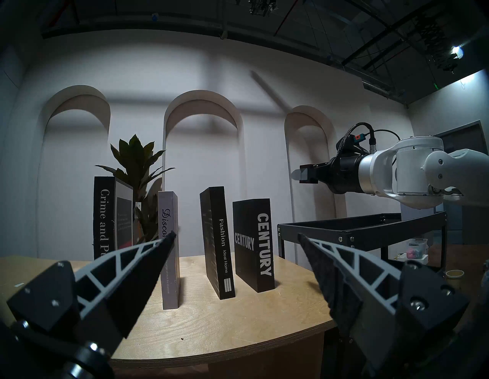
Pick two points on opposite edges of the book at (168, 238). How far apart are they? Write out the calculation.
True size ≈ 23.8 cm
Edges: (167, 191), (170, 308)
Apparent size = √((170 - 167)² + (308 - 191)²) = 117 px
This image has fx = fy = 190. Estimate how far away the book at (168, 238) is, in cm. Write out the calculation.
Depth = focal length × true size / apparent size = 190 × 23.8 / 117 = 38.6 cm
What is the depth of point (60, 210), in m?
1.458
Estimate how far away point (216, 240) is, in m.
0.402
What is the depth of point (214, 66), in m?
1.937
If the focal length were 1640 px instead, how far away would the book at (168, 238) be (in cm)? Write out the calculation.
Depth = focal length × true size / apparent size = 1640 × 23.8 / 117 = 333.6 cm
